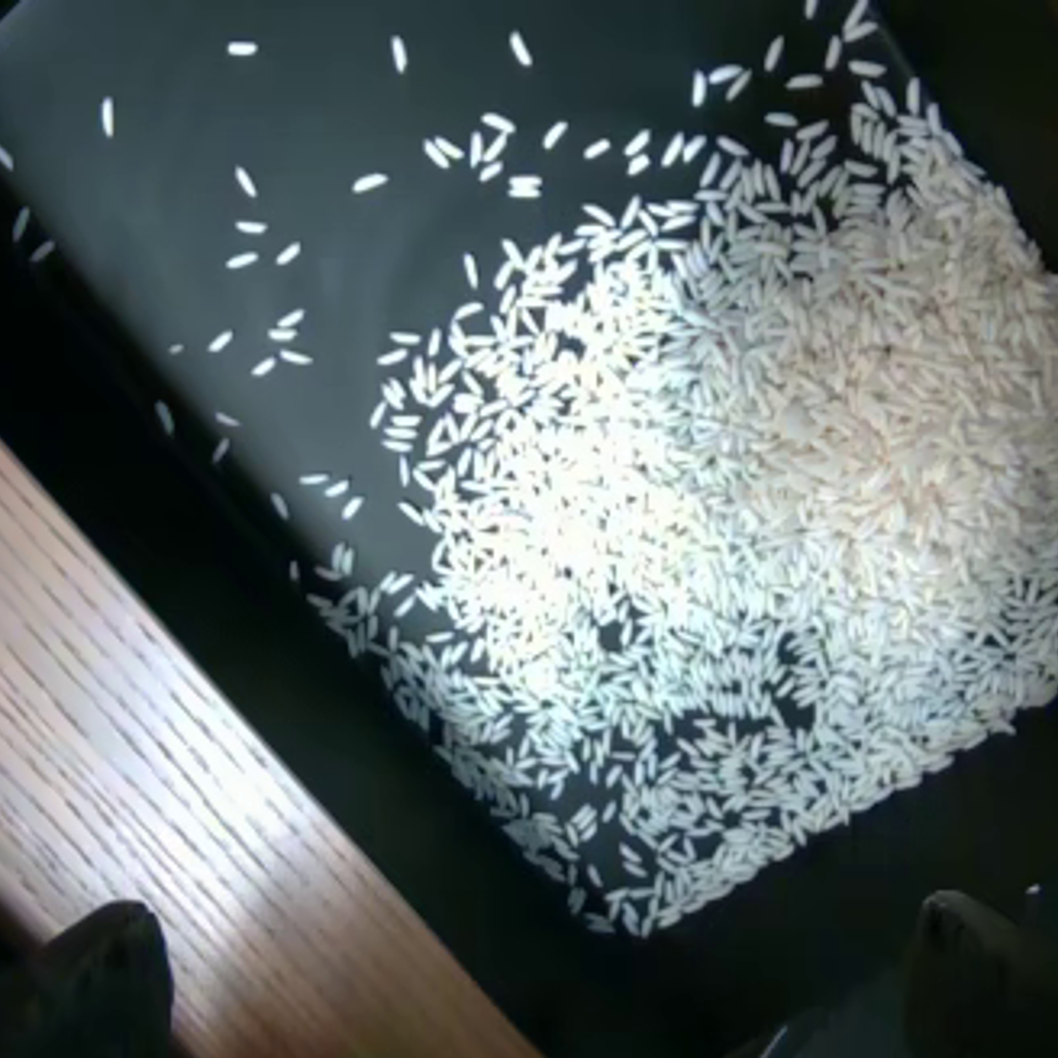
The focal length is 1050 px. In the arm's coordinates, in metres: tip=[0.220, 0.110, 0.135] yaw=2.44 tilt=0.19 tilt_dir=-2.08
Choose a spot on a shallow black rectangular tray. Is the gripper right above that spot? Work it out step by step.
Shallow black rectangular tray: at (633, 1004)
Where the gripper would land: (553, 563)
Error right in the picture ≈ 0.021 m
Error up in the picture ≈ -0.103 m
Picture right, in the arm's axes = (cos(yaw), sin(yaw)) = (cos(2.44), sin(2.44)) = (-0.764, 0.645)
Picture up, in the arm's axes = (-sin(yaw), cos(yaw)) = (-0.645, -0.764)
Move = error right × picture right + error up × picture up = 0.021 × (-0.764, 0.645) + (-0.103) × (-0.645, -0.764) = (0.050, 0.092) m
New position = tip + move = (0.220, 0.110) + (0.050, 0.092) = (0.270, 0.202) m
Length of the move = √(0.050² + 0.092²) = 0.105 m
Lined up (within 0.02 m)? 0.105 ≥ 0.02, so no
